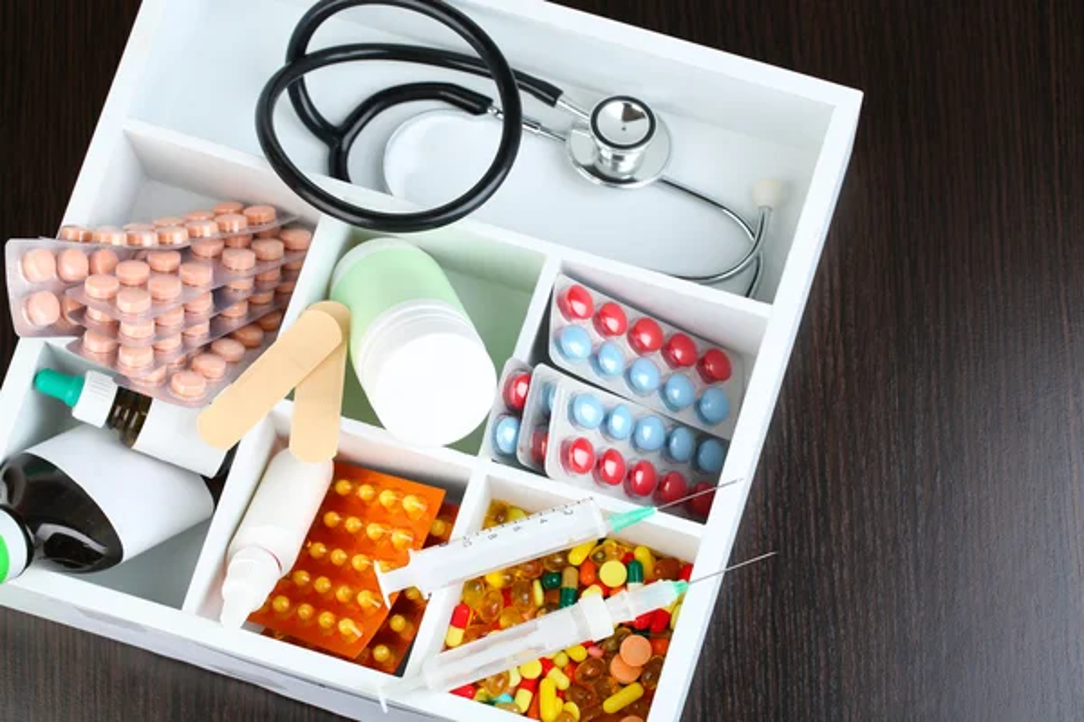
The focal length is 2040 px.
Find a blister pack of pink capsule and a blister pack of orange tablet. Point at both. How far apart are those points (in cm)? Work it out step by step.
Blister pack of pink capsule: at (186, 228), depth ≈ 81.9 cm
Blister pack of orange tablet: at (349, 560), depth ≈ 83.4 cm
Offset across the image ≈ 14.9 cm
Depth offset = 83.4 - 81.9 = 1.5 cm
Distance = sqrt(offset across the image^2 + depth offset^2) = sqrt(14.9^2 + 1.5^2) = 15.0 cm
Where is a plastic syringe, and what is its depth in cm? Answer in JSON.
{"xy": [512, 544], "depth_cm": 80.2}
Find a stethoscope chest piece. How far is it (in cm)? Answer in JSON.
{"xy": [620, 143], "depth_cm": 86.3}
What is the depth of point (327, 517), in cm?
83.5
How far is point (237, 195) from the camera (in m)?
0.86
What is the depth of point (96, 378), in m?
0.83
